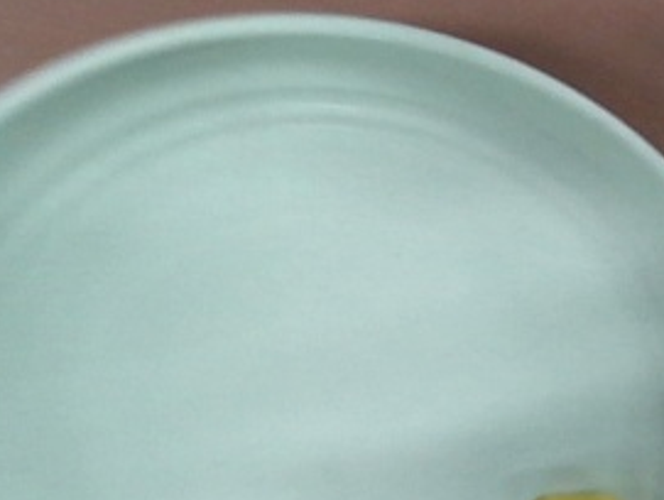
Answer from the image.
Given the spot at (599, 121) and the spot at (420, 261), the farther one from the lens is the spot at (420, 261).
The green plate at (207, 258) is at a depth of eight inches.
From where the picture was taken, the spot at (363, 224) is about eight inches away.
The camera sees the spot at (476, 28) at a depth of eight inches.
Relative to the camera, the spot at (395, 160) sits at a depth of eight inches.
The depth of the spot at (383, 488) is nine inches.
